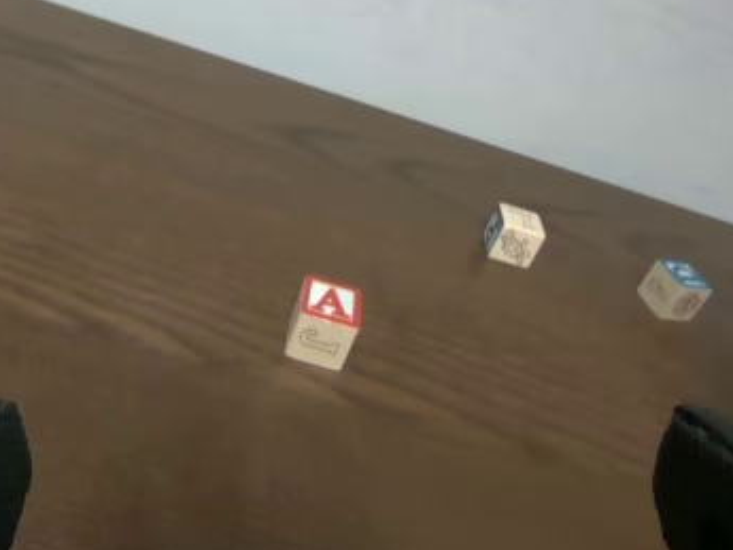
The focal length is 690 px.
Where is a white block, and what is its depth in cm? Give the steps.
Location: (515, 234)
Edge pixels: (487, 227), (540, 245)
Size in the image = √((540 - 487)² + (245 - 227)²) = 56 px
Real size ≈ 3.6 cm
Depth = focal length × real size / size in the image = 690 × 3.6 / 56 = 44.4 cm
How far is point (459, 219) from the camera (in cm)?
50.3
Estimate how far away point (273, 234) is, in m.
0.418
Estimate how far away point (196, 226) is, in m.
0.401
